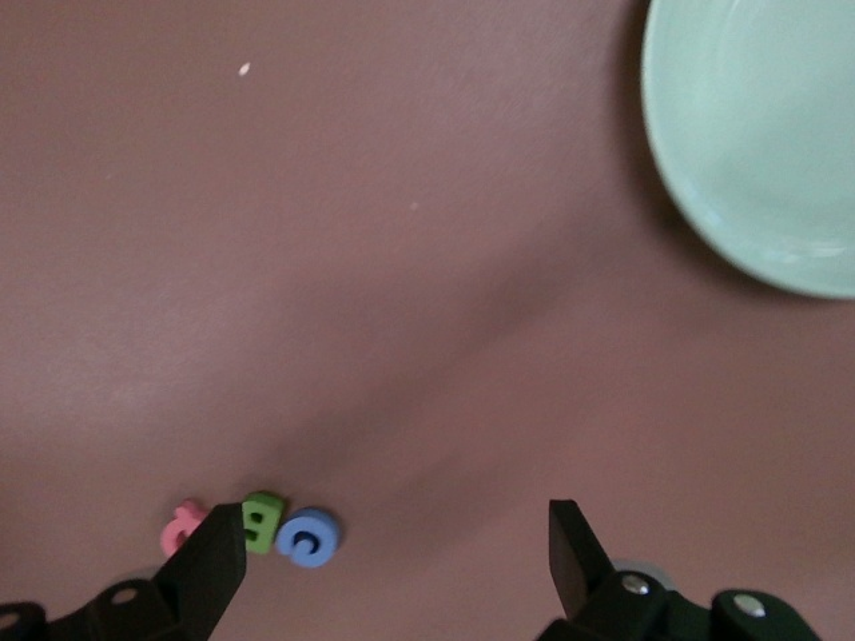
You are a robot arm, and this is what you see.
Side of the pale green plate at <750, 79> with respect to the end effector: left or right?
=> Right
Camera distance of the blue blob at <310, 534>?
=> 28.2 cm
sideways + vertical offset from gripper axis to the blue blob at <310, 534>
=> Left: 5.4 cm and down: 7.0 cm
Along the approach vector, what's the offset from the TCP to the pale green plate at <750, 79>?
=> 7.6 cm
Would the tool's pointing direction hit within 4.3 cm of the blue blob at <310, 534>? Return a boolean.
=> False
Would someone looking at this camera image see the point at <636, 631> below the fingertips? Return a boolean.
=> True
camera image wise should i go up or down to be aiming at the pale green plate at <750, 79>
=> Up
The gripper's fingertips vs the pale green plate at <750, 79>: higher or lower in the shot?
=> Lower
